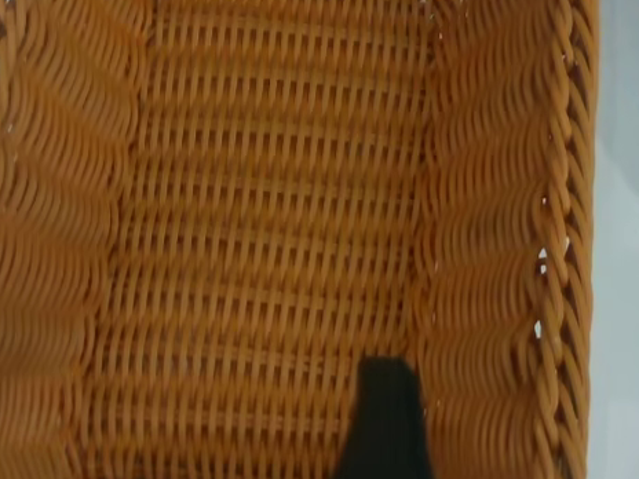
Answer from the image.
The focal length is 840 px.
- How far does the camera sit from point <280, 354>?
- 36.6 cm.
- How much distance separates the camera from point <227, 41>?
- 39.4 cm.
- Distance between point <227, 41> and point <142, 194> please
- 8.3 cm.
- distance from camera to point <376, 128>?
- 39.0 cm.
- Camera-to-brown basket at <270, 220> range?
- 37.9 cm.
- what is distance between point <409, 36> and the brown basket at <270, 220>
- 11.0 cm.
- the depth at point <409, 36>?
- 39.8 cm.
- How far is point <372, 237> from me, looking through this camera?
- 37.7 cm.
